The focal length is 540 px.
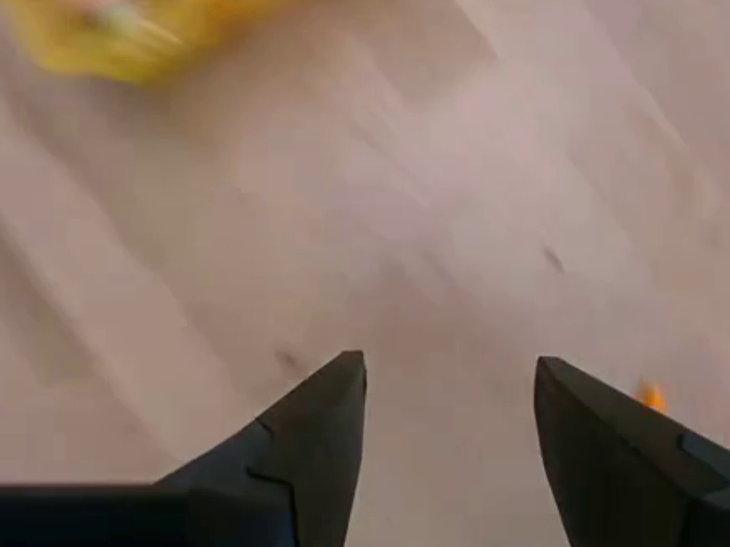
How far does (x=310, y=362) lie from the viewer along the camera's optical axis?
0.843ft

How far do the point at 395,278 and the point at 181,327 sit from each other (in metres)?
0.10

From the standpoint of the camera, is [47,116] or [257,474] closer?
[257,474]

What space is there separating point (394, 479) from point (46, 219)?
0.677 ft

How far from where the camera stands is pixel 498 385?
0.25m

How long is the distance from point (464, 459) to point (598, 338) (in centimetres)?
8.4

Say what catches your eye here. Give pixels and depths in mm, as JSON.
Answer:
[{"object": "yellow basket", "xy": [118, 27], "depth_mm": 243}]

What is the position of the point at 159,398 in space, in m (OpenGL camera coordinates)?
(-0.096, -0.059, -0.263)

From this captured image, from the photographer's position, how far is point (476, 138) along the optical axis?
25.3cm

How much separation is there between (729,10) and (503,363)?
0.646 ft

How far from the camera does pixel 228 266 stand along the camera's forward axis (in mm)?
262

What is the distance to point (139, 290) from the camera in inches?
10.45

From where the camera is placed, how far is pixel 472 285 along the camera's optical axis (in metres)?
0.25

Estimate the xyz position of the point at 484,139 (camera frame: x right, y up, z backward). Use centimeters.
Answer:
(5.6, 6.3, -25.2)

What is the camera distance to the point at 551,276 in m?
0.25

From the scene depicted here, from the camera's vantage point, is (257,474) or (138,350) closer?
(257,474)

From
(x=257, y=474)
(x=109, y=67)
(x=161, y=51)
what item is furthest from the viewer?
(x=161, y=51)

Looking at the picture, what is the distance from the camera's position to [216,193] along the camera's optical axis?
0.26 metres
